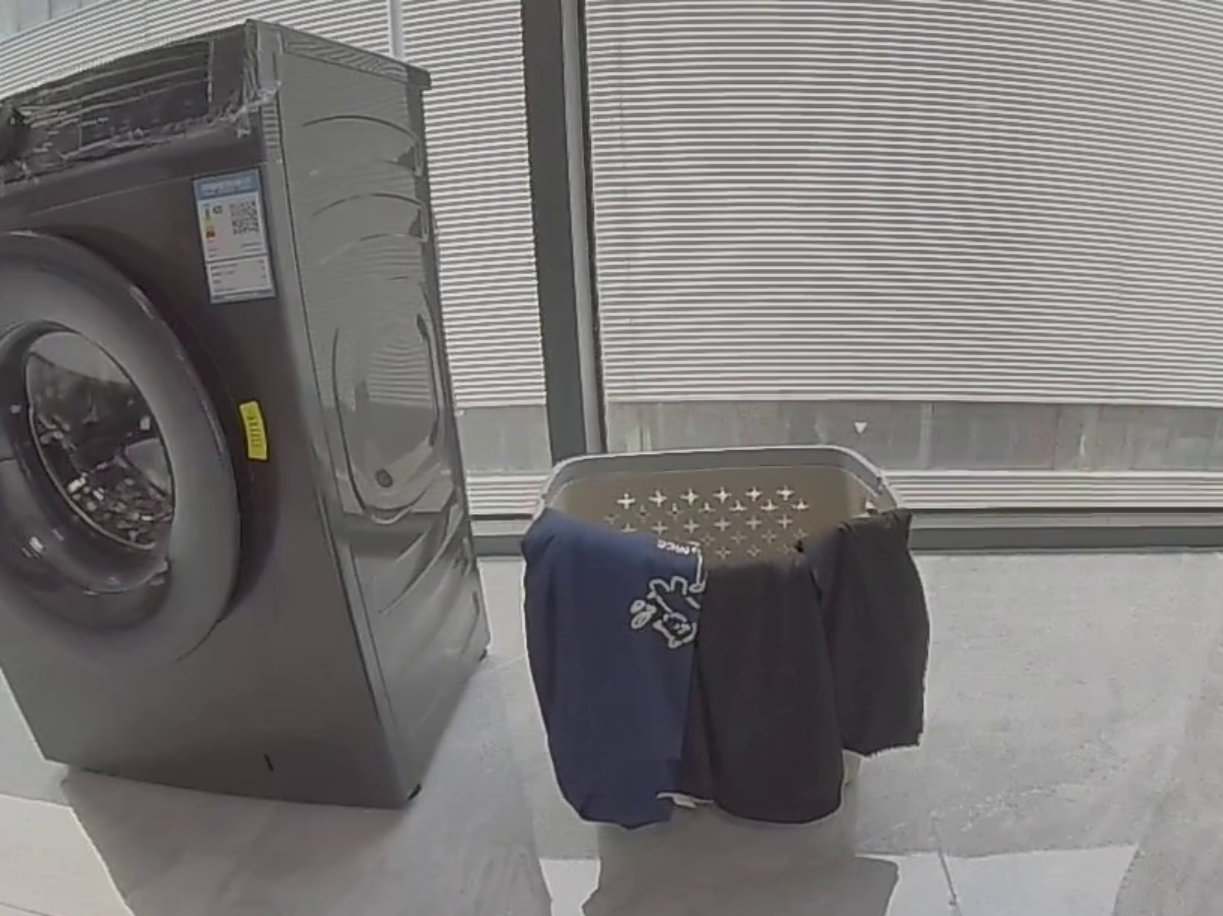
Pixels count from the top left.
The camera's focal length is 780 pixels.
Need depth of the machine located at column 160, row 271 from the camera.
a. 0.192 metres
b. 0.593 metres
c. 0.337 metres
b
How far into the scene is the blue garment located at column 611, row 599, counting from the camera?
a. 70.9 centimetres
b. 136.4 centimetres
a
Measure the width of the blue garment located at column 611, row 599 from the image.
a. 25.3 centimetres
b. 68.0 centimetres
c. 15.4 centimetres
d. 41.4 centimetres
c
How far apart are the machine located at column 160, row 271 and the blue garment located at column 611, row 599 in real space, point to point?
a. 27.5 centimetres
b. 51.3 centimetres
b
